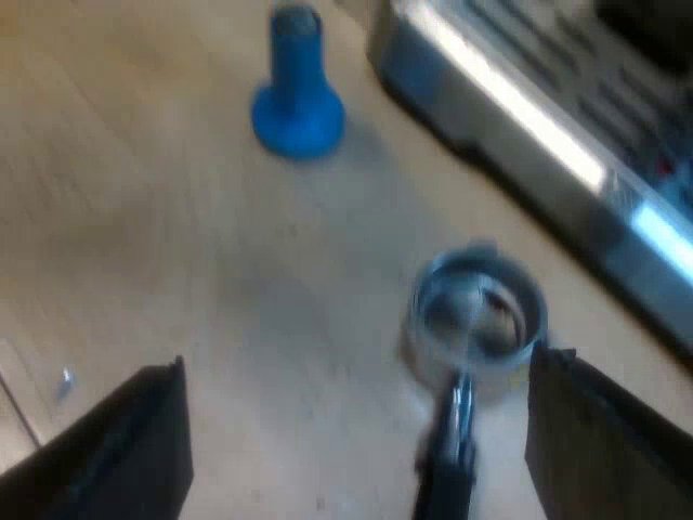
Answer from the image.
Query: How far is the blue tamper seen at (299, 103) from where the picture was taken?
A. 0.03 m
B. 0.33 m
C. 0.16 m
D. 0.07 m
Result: B
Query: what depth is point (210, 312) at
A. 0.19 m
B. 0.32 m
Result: B
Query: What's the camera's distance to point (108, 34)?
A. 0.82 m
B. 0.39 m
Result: B
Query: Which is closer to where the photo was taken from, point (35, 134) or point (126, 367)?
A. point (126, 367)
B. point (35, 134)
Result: A
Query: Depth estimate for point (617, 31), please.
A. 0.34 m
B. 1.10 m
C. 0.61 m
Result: A
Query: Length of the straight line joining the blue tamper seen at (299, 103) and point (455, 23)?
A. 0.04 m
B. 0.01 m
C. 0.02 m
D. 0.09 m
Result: D
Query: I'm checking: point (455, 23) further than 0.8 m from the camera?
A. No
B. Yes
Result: A
